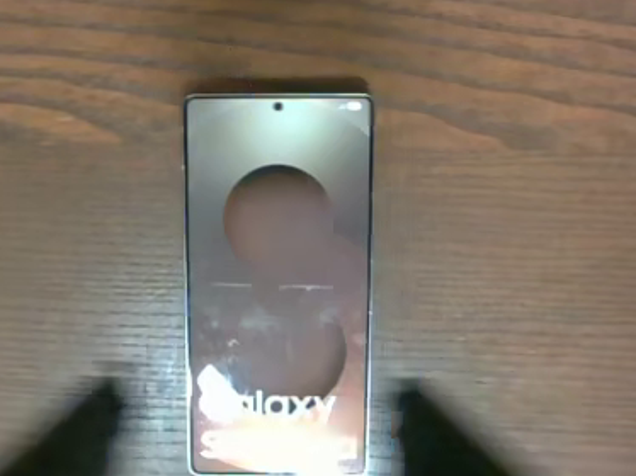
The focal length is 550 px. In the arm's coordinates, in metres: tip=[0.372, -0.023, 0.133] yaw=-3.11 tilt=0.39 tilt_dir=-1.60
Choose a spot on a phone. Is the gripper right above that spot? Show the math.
Phone: at (278, 232)
Going straight down, the gripper lands at: (248, 274)
Gap right in the image ≈ 0.013 m
Gap up in the image ≈ 0.018 m
Image right, in the arm's axes = (cos(yaw), sin(yaw)) = (cos(-3.11), sin(-3.11)) = (-1.000, -0.032)
Image up, in the arm's axes = (-sin(yaw), cos(yaw)) = (0.032, -1.000)
Move = gap right × image right + gap up × image up = 0.013 × (-1.000, -0.032) + 0.018 × (0.032, -1.000) = (-0.012, -0.018) m
New position = tip + move = (0.372, -0.023) + (-0.012, -0.018) = (0.360, -0.041) m
Distance to move = √((-0.012)² + (-0.018)²) = 0.022 m
Lined up (within 0.02 m)? 0.022 ≥ 0.02, so no
